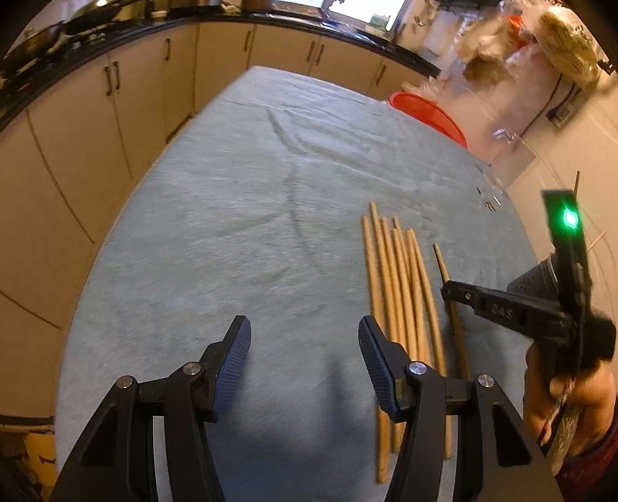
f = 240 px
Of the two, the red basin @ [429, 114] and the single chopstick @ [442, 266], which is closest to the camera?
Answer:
single chopstick
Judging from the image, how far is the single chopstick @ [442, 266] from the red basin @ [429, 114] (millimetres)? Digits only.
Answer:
904
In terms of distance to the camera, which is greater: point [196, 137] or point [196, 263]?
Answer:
point [196, 137]
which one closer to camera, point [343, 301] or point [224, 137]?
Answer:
point [343, 301]
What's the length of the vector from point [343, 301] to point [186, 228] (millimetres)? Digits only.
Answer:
136
